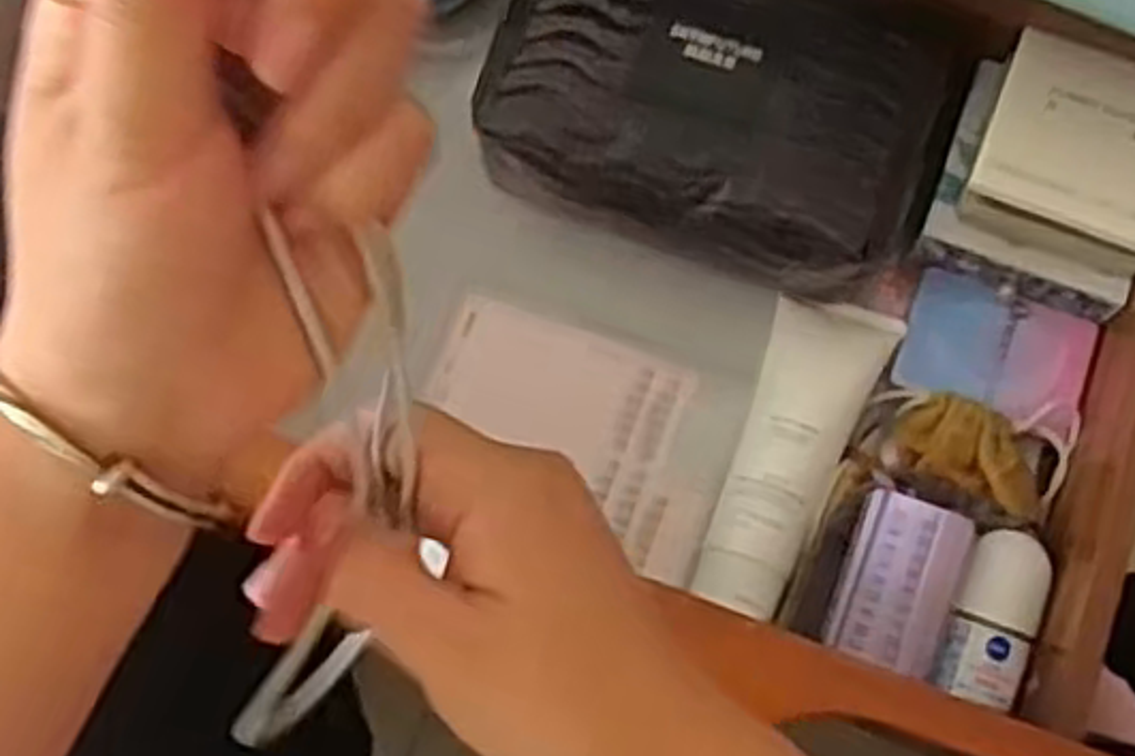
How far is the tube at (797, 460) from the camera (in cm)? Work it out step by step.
Edge pixels: (843, 306), (741, 615)
Physical size ≈ 14.5 cm
Apparent size = sqrt((843 - 741)^2 + (615 - 306)^2) = 325 px
Focal length ≈ 1310 px
Depth = focal length * physical size / apparent size = 1310 * 14.5 / 325 = 58.4 cm
